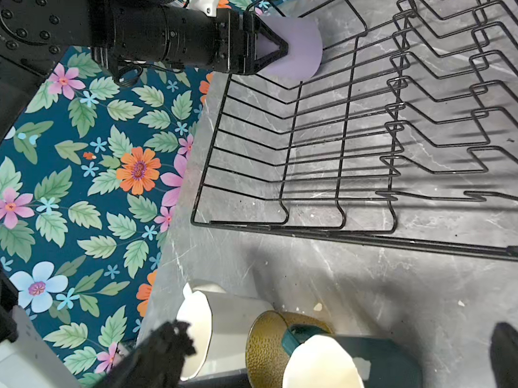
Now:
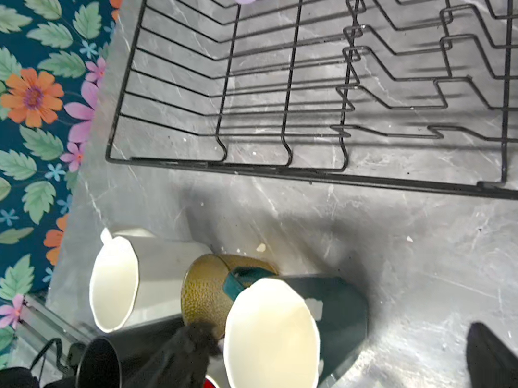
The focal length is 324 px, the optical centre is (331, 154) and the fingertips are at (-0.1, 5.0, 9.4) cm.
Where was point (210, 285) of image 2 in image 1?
[271, 341]
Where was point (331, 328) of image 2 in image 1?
out of view
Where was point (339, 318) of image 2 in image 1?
[389, 382]
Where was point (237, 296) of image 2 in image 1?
[293, 351]
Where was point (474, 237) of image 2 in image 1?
out of view
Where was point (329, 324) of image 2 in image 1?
[378, 387]
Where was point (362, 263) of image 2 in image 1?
[414, 327]
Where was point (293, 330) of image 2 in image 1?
out of view
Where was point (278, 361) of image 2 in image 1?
out of view
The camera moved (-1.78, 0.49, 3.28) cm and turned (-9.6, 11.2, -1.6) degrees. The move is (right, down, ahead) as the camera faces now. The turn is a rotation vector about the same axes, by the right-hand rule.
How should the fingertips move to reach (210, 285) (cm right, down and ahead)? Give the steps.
Same point in image 1: (271, 341)
Lens distortion: small
Without the rotation = (271, 341) rotated by (9.6, -11.2, 1.6) degrees = (205, 280)
Shift in x = 205 - 210 = -5 px, too small to triangulate
Depth ~ 30.5 cm
Right of the camera ~ -11.5 cm
Down from the camera ~ 11.6 cm
Offset = (right, down, depth) - fingertips = (-11.5, 11.6, 30.5) - (-0.1, 5.0, 9.4) = (-11.4, 6.6, 21.1) cm
Between the fingers? no
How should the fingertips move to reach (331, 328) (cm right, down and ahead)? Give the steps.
Same point in image 1: out of view, so can't triangulate
Depth ~ 22.5 cm
Right of the camera ~ 0.0 cm
Down from the camera ~ 11.4 cm
Offset = (right, down, depth) - fingertips = (0.0, 11.4, 22.5) - (-0.1, 5.0, 9.4) = (0.1, 6.4, 13.1) cm
Between the fingers? no
